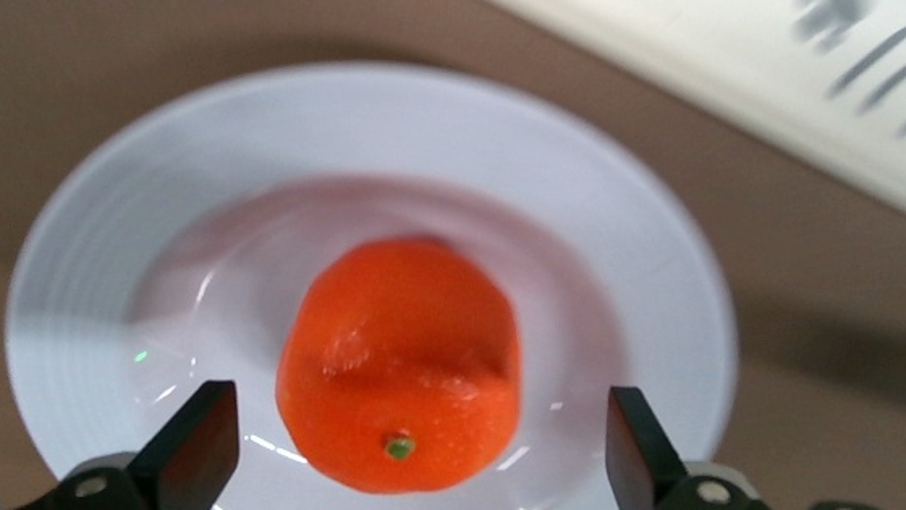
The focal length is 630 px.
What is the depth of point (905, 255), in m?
0.203
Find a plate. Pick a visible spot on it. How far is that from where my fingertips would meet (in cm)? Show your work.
Where the fingertips would meet: at (423, 420), depth ~ 16.4 cm
Plate: at (636, 256), depth ~ 18.0 cm
Ahead = object depth - fingertip depth = 18.0 - 16.4 = 1.6 cm
Right of the fingertips ~ 6.0 cm
Down from the fingertips ~ -4.1 cm
Distance = sqrt(ahead**2 + right**2 + down**2) = sqrt(1.6**2 + 6.0**2 + (-4.1)**2) = 7.4 cm
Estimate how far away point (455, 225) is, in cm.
19.4
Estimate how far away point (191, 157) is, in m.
0.170
